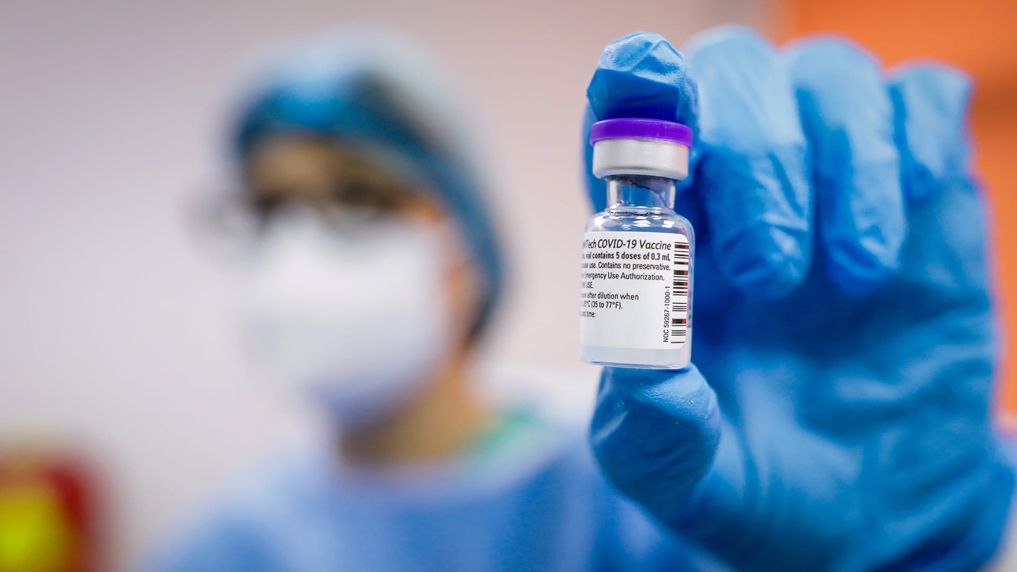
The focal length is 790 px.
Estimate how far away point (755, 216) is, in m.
0.14
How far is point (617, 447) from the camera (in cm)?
12.9
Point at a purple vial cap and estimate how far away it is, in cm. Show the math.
Location: (641, 130)
Opposite edges: (590, 128), (692, 132)
Apparent span = sqrt((692 - 590)**2 + (132 - 128)**2) = 102 px
Actual span ~ 1.5 cm
Distance from the camera = focal length * actual span / apparent span = 790 * 1.5 / 102 = 11.6 cm
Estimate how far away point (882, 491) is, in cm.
15.9
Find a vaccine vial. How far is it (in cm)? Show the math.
Location: (639, 250)
Opposite edges: (635, 366), (641, 120)
Apparent span = sqrt((641 - 635)**2 + (366 - 120)**2) = 246 px
Actual span ~ 3.7 cm
Distance from the camera = focal length * actual span / apparent span = 790 * 3.7 / 246 = 11.9 cm
